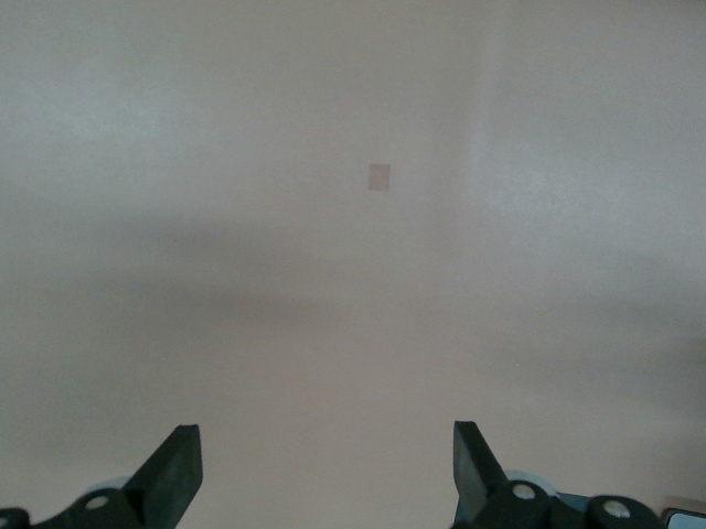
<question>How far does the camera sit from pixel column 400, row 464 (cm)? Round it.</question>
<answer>Looks like 54 centimeters.</answer>
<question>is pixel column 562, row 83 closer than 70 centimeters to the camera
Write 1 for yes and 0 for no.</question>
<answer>1</answer>
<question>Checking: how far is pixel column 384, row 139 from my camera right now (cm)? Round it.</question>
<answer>The depth is 48 centimeters.</answer>
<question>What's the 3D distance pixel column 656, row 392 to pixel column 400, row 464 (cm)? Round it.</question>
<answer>My estimate is 33 centimeters.</answer>
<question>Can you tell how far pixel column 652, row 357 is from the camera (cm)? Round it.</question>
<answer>Somewhere near 51 centimeters.</answer>
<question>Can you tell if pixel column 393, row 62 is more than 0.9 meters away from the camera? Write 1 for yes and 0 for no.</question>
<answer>0</answer>
